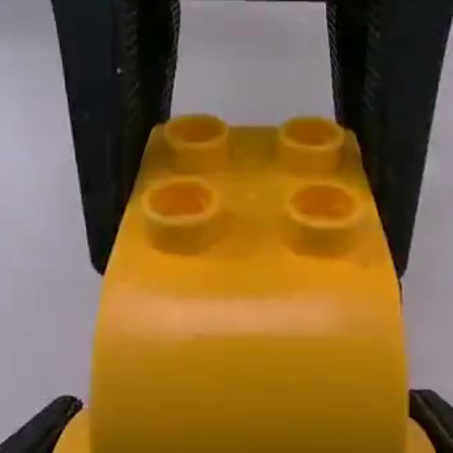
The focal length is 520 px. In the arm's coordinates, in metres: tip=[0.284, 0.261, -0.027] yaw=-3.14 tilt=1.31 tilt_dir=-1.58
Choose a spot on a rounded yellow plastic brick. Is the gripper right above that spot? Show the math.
Rounded yellow plastic brick: at (245, 366)
Going straight down, the gripper lands at: (250, 423)
Error right in the image ≈ -0.001 m
Error up in the image ≈ -0.018 m (measured in the arm's xy plane; from this camera angle, the point appears above the landing spot)
Image right, in the arm's axes = (cos(yaw), sin(yaw)) = (cos(-3.14), sin(-3.14)) = (-1.000, -0.002)
Image up, in the arm's axes = (-sin(yaw), cos(yaw)) = (0.002, -1.000)
Move = error right × image right + error up × image up = -0.001 × (-1.000, -0.002) + (-0.018) × (0.002, -1.000) = (0.001, 0.018) m
New position = tip + move = (0.284, 0.261) + (0.001, 0.018) = (0.285, 0.279) m
Length of the move = √(0.001² + 0.018²) = 0.018 m
Lined up (within 0.02 m)? 0.018 < 0.02, so yes
